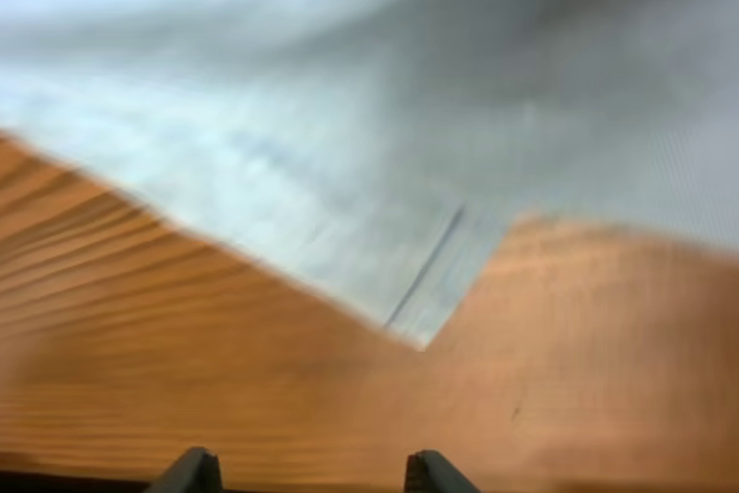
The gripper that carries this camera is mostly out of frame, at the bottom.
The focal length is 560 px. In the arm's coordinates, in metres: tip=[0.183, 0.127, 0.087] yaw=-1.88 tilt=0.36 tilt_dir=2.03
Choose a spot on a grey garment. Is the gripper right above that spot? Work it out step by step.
Grey garment: pixel (340, 111)
Spot straight below the gripper: (394, 199)
Gap right in the picture ~ -0.017 m
Gap up in the picture ~ 0.025 m
Picture right, in the arm's axes = (cos(yaw), sin(yaw)) = (cos(-1.88), sin(-1.88)) = (-0.304, -0.953)
Picture up, in the arm's axes = (-sin(yaw), cos(yaw)) = (0.953, -0.304)
Move = gap right * picture right + gap up * picture up = -0.017 * (-0.304, -0.953) + 0.025 * (0.953, -0.304) = (0.029, 0.009) m
Target = tip + move = (0.183, 0.127) + (0.029, 0.009) = (0.212, 0.136) m
Length of the move = sqrt(0.029**2 + 0.009**2) = 0.030 m
Lined up (within 0.02 m)? 0.030 >= 0.02, so no
